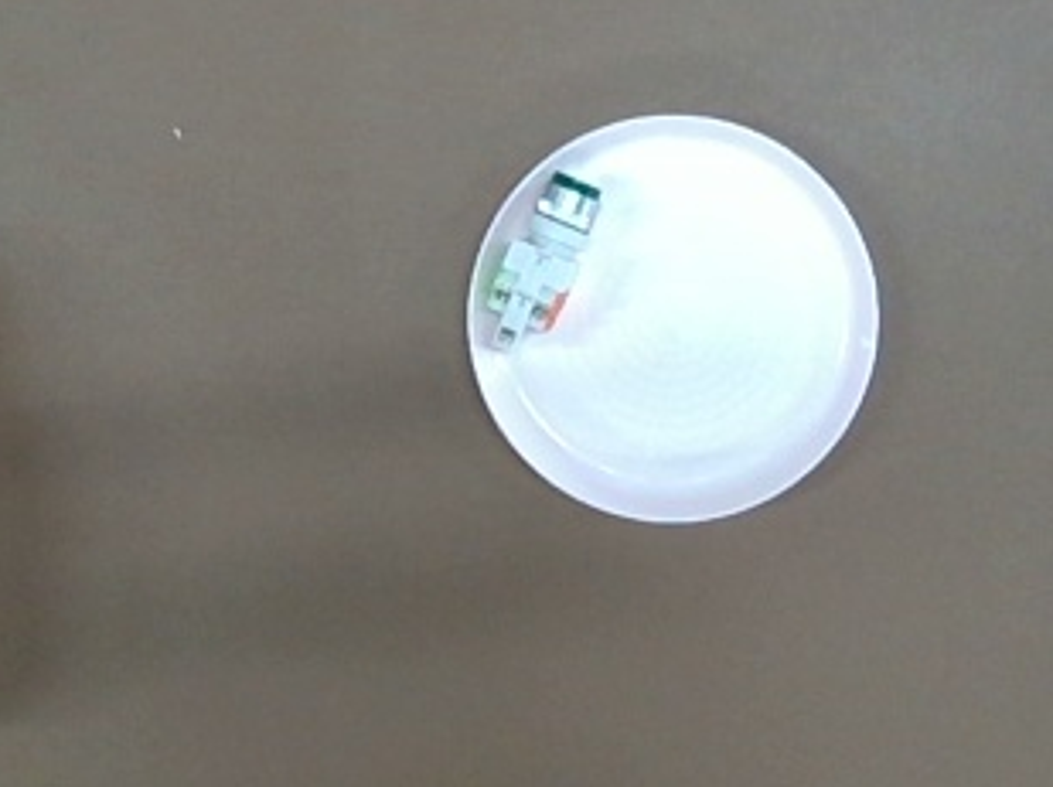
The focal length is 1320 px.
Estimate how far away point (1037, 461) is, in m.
0.599
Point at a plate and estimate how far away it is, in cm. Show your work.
Location: (727, 379)
Edge pixels: (468, 320), (880, 320)
Size in the image = 880 - 468 = 412 px
True size: about 18.5 cm
Distance = focal length * true size / size in the image = 1320 * 18.5 / 412 = 59.3 cm
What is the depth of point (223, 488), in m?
0.649
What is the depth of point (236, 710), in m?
0.661
